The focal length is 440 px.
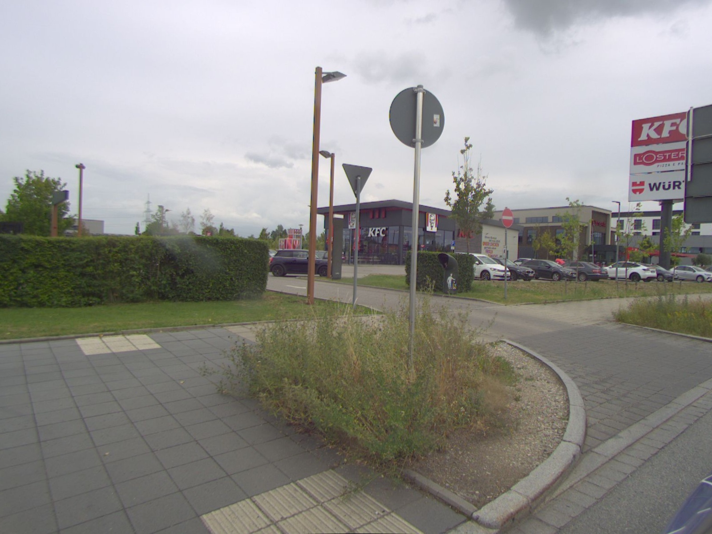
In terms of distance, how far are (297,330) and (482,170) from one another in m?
12.7

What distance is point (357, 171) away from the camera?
10309 millimetres

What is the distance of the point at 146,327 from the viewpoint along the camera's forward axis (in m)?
6.84

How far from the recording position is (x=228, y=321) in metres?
7.79

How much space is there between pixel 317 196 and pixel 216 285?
328cm

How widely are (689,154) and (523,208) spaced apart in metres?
65.1

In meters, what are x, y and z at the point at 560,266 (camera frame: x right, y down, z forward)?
(14.37, -0.04, 30.94)

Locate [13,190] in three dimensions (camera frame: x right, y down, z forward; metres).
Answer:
(-18.62, -4.00, 24.19)

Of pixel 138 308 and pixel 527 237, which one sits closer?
pixel 138 308

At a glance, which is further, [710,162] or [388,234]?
[388,234]

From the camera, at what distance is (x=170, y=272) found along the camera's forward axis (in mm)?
10384

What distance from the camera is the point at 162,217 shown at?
5060 centimetres

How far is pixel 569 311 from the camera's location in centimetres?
1150

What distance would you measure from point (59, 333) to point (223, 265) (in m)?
4.75

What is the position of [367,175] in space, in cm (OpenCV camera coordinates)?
(29, -207, 1042)

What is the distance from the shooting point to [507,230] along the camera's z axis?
58.4m

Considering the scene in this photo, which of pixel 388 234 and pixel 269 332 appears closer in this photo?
pixel 269 332

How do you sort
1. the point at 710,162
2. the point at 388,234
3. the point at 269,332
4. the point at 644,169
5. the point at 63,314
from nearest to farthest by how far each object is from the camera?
the point at 269,332
the point at 63,314
the point at 710,162
the point at 388,234
the point at 644,169

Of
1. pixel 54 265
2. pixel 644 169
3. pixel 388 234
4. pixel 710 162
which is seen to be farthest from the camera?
pixel 644 169

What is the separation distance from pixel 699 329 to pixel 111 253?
12.5m

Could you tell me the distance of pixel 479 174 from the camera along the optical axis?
1737 cm

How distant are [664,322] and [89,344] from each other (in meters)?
10.9

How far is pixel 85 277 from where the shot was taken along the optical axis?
9379mm
